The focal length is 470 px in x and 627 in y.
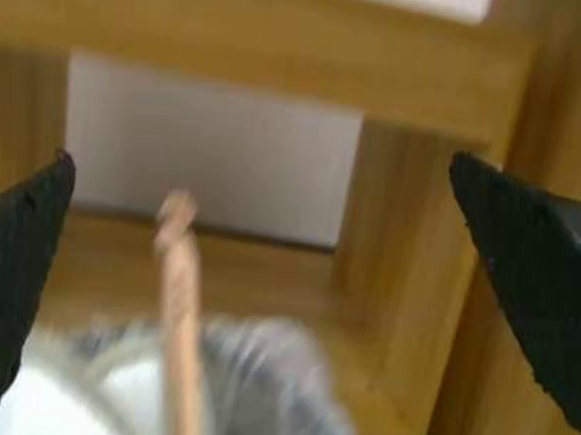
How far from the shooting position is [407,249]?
0.717m

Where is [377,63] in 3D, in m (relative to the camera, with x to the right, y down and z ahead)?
(0.086, -0.118, 0.476)

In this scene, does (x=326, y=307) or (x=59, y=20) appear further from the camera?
(x=326, y=307)

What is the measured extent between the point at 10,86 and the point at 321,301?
1.821 feet

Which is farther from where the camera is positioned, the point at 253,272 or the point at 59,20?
the point at 253,272

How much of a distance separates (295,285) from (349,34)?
1.469ft

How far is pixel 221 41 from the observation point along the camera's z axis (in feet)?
1.447

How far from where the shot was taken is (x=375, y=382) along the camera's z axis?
0.729 metres

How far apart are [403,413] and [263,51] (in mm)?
448

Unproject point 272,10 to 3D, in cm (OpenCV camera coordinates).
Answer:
(-1.8, -15.3, 44.3)

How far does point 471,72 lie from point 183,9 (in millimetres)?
298

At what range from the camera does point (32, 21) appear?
402 millimetres

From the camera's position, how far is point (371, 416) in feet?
2.231

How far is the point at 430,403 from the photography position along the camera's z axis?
0.653 m

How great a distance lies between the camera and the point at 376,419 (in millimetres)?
680

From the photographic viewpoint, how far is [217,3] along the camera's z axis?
0.431m

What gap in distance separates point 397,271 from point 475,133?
10.29 inches

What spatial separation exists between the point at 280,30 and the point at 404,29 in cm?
12.6

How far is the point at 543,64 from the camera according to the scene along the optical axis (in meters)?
0.635

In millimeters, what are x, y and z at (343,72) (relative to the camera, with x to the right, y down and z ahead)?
(53, -111, 472)
